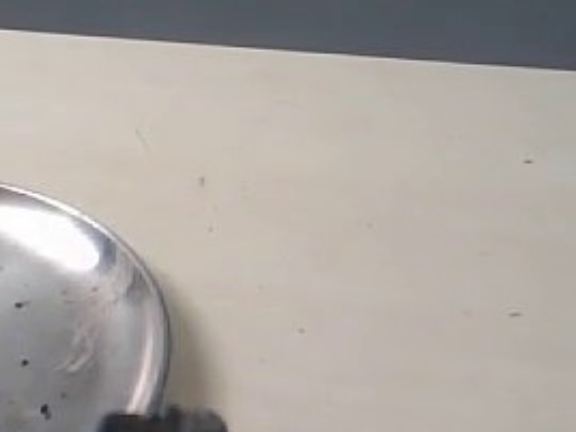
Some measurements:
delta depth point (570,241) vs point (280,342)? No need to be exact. 8 centimeters
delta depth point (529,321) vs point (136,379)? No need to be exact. 6 centimeters
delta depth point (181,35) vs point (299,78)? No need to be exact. 39 centimeters
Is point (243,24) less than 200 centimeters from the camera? yes
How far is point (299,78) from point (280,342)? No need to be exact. 25 centimeters
